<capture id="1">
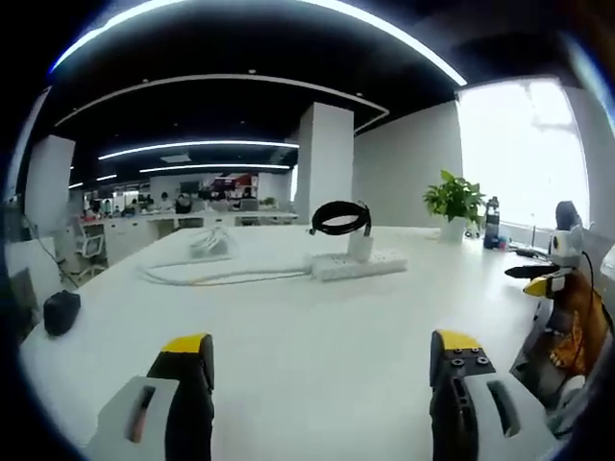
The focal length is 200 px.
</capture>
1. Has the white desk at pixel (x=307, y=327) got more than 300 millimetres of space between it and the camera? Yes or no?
no
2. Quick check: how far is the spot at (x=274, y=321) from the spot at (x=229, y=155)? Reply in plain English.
The actual distance between the spot at (x=274, y=321) and the spot at (x=229, y=155) is close to 5589 millimetres.
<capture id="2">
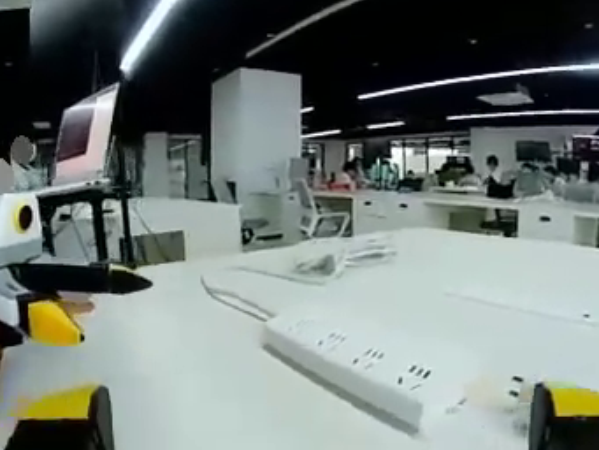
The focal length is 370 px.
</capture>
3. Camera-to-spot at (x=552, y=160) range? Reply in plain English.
Along the camera's viewing axis, the spot at (x=552, y=160) is 4437 millimetres out.
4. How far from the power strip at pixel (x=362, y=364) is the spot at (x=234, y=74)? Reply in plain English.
As the crow flies, the spot at (x=234, y=74) to the power strip at pixel (x=362, y=364) is 5208 millimetres.
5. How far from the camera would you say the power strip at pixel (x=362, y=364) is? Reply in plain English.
The camera's distance to the power strip at pixel (x=362, y=364) comes out to 273 millimetres.
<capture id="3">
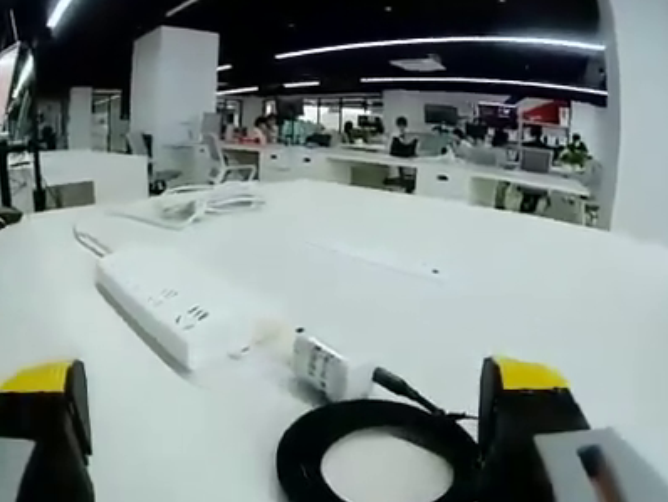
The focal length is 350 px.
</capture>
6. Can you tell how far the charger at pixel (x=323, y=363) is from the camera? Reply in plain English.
From the lens, the charger at pixel (x=323, y=363) is about 206 millimetres away.
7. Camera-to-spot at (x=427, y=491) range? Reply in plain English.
Looking through the camera, the spot at (x=427, y=491) is about 144 millimetres away.
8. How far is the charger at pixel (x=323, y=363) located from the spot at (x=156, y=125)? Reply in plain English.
The distance from the charger at pixel (x=323, y=363) to the spot at (x=156, y=125) is 4752 millimetres.
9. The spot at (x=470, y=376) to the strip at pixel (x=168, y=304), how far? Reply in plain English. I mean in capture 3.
The real-world distance between the spot at (x=470, y=376) and the strip at pixel (x=168, y=304) is approximately 234 millimetres.
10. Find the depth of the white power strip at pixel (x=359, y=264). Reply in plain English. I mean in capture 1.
The camera is separated from the white power strip at pixel (x=359, y=264) by 352 millimetres.
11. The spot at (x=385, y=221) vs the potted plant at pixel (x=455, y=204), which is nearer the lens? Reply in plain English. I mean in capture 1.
Looking at the spot at (x=385, y=221) and the potted plant at pixel (x=455, y=204), what sits nearer the lens is the potted plant at pixel (x=455, y=204).
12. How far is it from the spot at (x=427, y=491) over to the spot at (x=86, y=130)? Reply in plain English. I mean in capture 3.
Between the spot at (x=427, y=491) and the spot at (x=86, y=130), the distance is 6209 millimetres.
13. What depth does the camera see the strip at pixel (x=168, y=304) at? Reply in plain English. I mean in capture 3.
Measured from the camera, the strip at pixel (x=168, y=304) is 253 millimetres away.
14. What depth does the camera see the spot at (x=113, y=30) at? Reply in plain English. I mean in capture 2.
The spot at (x=113, y=30) sits 707 millimetres from the camera.
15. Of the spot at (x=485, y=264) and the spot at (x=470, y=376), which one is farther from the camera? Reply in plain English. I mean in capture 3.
As for the spot at (x=470, y=376) and the spot at (x=485, y=264), the farther away is the spot at (x=485, y=264).
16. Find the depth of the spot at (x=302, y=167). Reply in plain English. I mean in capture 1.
The spot at (x=302, y=167) is at a depth of 3084 millimetres.
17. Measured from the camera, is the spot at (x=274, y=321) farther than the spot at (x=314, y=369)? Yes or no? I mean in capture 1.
yes
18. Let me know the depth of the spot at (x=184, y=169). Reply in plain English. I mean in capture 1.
The camera's distance to the spot at (x=184, y=169) comes out to 4352 millimetres.
